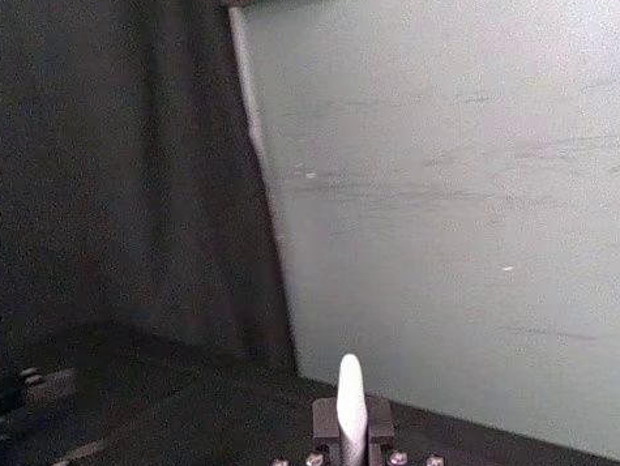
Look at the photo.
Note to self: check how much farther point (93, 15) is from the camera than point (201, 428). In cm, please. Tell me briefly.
24 cm, approximately.
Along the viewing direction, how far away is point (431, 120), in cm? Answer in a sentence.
That's 72 cm.
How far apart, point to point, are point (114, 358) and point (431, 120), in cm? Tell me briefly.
Roughly 55 cm in a straight line.
